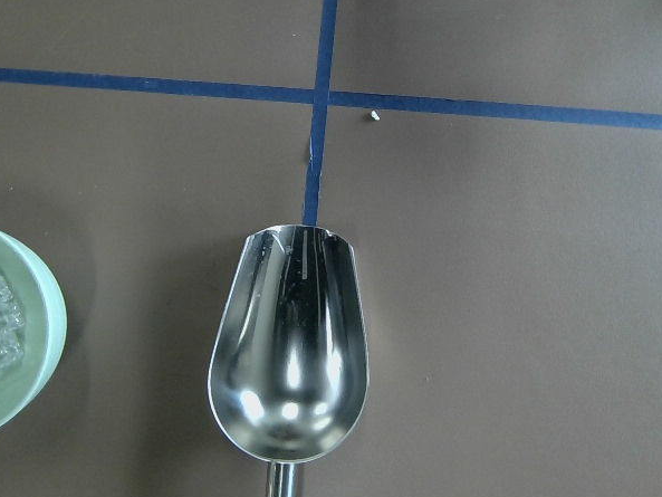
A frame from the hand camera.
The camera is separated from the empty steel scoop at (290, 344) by 32.3 cm.
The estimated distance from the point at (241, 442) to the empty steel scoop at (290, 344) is 6.4 cm.
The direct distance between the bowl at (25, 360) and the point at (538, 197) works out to 36.7 cm.
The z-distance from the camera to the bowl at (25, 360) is 35.2 cm.
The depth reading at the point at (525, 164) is 35.0 cm.
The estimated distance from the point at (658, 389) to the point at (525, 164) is 17.3 cm.
